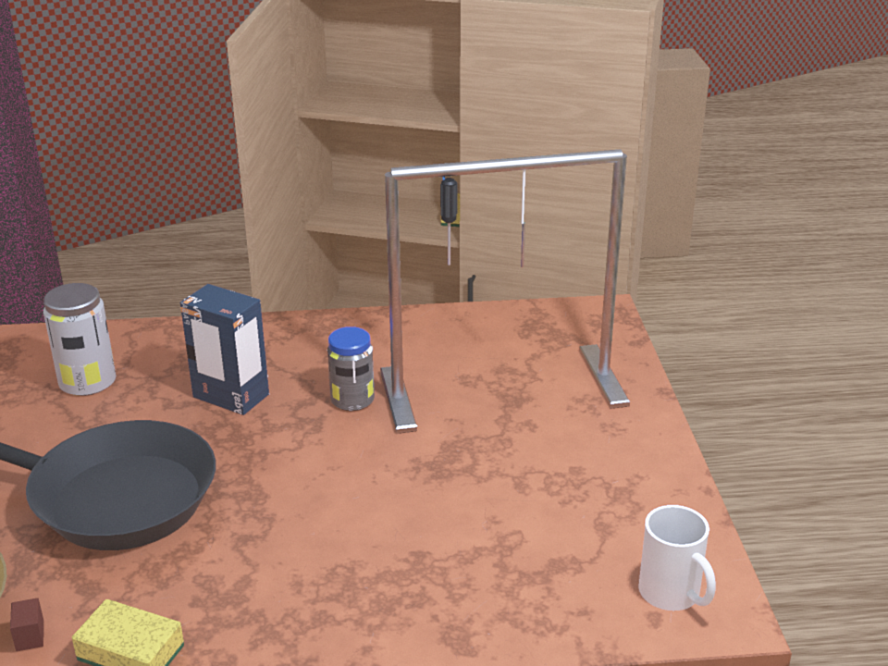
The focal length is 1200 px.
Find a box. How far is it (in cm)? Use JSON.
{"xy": [225, 348], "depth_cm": 169.0}
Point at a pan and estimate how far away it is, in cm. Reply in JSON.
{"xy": [118, 483], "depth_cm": 160.1}
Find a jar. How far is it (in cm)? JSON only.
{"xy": [79, 339], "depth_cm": 172.8}
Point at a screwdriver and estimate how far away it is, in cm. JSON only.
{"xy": [449, 206], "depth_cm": 160.3}
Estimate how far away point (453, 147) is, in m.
2.46
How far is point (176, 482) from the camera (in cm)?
160.2
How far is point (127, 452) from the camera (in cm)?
165.0
